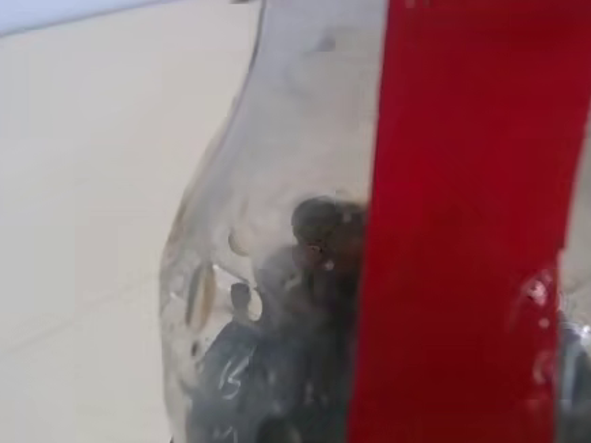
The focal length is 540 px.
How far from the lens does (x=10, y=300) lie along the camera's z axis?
10.48 inches

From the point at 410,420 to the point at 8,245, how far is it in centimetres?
26.2

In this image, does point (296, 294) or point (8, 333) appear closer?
point (296, 294)

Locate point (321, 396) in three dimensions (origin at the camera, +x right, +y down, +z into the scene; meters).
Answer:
(0.005, 0.034, 0.104)

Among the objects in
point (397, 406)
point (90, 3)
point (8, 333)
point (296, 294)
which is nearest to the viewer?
point (397, 406)

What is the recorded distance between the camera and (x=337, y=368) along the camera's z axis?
4.49 inches

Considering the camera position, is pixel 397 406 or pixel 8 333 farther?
pixel 8 333

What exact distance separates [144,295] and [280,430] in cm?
20.1

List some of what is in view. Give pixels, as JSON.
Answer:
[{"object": "red strip", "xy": [478, 246]}]

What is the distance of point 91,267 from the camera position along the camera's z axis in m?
0.282

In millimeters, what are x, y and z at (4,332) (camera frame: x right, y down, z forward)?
(-131, 50, 252)

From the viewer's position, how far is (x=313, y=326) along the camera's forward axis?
0.432 feet

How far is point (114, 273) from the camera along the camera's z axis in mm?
278

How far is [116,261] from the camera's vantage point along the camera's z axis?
28.4 cm

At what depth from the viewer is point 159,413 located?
0.221m

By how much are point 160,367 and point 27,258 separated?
0.105 m

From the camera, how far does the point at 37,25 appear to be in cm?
54.6

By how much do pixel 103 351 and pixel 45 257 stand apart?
2.95 inches
